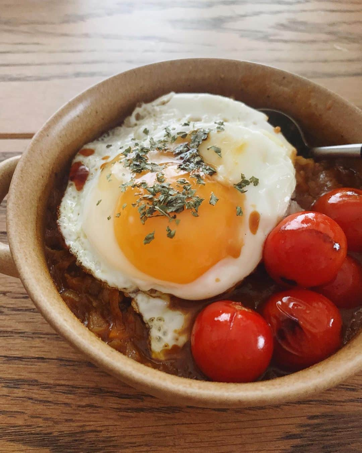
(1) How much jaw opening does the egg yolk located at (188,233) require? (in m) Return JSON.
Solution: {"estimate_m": 0.04}
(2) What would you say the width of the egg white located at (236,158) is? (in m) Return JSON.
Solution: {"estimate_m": 0.08}
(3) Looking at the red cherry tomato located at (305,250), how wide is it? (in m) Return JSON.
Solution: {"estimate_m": 0.03}
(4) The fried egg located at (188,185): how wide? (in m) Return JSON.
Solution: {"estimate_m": 0.08}
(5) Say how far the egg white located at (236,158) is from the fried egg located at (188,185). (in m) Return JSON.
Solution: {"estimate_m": 0.02}
